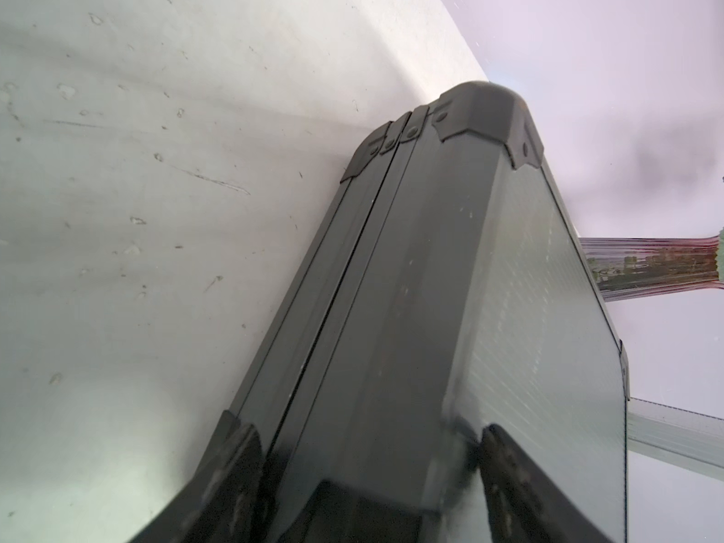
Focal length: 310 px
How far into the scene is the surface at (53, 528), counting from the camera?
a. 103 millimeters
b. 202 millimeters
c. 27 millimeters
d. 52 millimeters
a
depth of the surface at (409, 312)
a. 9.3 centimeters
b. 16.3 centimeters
a
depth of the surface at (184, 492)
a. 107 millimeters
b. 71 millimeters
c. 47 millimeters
b
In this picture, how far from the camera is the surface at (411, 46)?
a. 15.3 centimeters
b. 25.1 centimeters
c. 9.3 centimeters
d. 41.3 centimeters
b
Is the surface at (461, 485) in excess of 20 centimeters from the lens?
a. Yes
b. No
b
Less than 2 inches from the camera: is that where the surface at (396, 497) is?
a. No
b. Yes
a
